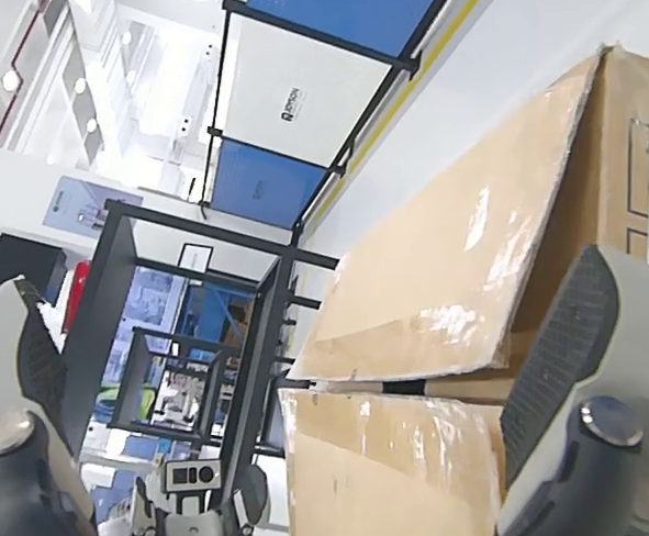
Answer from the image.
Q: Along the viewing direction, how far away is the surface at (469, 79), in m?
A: ~2.312 m
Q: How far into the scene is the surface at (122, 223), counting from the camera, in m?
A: ~1.018 m
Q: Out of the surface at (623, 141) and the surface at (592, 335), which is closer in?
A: the surface at (592, 335)
